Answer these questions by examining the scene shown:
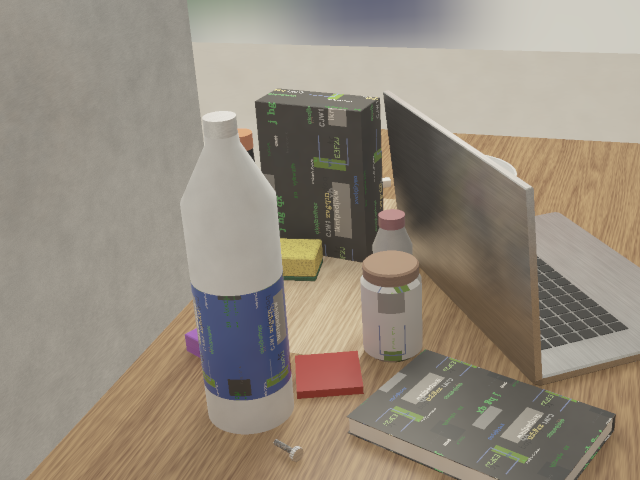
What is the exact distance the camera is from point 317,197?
121.7 cm

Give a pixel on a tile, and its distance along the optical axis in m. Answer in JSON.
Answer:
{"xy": [328, 375], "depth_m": 0.979}

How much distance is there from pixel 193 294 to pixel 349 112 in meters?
0.373

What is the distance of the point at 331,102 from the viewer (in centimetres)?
117.4

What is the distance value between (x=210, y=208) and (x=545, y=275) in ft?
1.647

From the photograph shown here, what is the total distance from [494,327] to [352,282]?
0.746 ft

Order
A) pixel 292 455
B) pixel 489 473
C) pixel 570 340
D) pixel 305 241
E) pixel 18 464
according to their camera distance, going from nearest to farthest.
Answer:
pixel 489 473 < pixel 292 455 < pixel 570 340 < pixel 305 241 < pixel 18 464

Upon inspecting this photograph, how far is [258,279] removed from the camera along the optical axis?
84.6 cm

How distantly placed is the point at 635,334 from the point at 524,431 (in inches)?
8.99

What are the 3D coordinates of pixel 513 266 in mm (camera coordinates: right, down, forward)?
(192, 26, 922)

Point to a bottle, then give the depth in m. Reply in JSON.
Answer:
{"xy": [237, 284], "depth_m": 0.840}

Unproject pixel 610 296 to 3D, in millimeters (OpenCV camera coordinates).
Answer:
(339, 66, 1087)

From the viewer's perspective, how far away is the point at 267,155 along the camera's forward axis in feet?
4.021

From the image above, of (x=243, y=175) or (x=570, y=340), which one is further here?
(x=570, y=340)

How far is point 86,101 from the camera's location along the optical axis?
1463 mm

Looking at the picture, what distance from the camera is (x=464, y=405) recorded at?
0.900 m

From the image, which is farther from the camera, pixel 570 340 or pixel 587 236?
pixel 587 236

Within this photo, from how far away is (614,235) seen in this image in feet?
4.127

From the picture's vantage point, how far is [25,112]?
1322 millimetres
